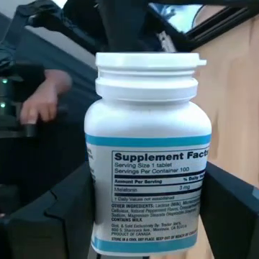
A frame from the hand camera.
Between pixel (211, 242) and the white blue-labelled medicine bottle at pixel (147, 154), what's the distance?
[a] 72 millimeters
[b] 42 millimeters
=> b
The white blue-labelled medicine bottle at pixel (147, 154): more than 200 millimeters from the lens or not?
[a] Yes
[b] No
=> b
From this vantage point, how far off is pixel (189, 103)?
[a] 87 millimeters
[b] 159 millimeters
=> a
